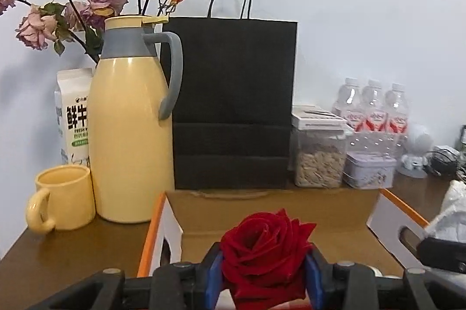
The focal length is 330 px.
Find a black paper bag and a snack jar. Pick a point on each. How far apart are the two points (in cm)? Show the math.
Black paper bag: at (234, 107), depth ~ 60.0 cm
Snack jar: at (319, 150), depth ~ 64.0 cm
Gap in the image plane ~ 18.3 cm
Depth gap = 64.0 - 60.0 = 4.0 cm
Total distance = sqrt(gap in the image plane**2 + depth gap**2) = sqrt(18.3**2 + 4.0**2) = 18.7 cm
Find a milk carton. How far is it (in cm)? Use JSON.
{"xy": [71, 115], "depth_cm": 48.0}
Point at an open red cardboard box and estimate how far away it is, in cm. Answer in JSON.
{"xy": [343, 226], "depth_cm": 49.4}
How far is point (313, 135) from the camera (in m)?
0.611
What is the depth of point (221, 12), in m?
0.636
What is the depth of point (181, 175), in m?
0.620
